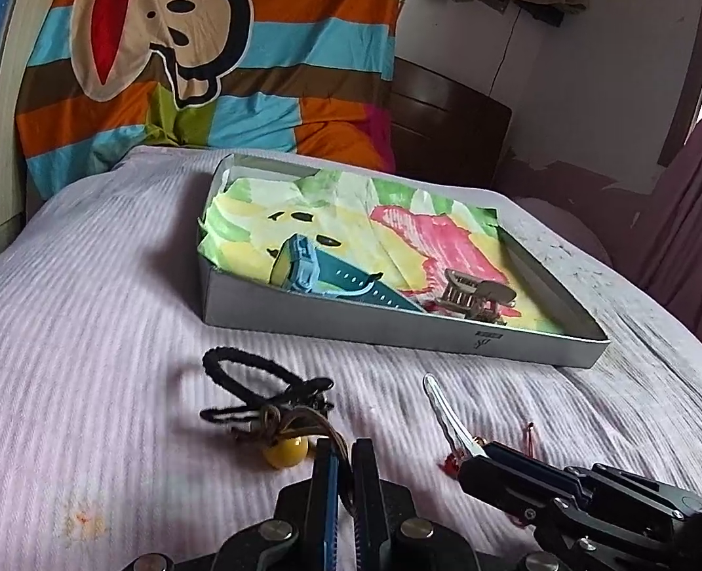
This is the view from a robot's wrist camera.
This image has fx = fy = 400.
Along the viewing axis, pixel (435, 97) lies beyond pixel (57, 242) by 56.5 inches.
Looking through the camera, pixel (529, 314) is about 14.8 inches away.
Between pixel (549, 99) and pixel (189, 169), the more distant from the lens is pixel (549, 99).
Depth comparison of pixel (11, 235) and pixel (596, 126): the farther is pixel (596, 126).
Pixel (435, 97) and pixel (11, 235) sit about 68.8 inches from each other.
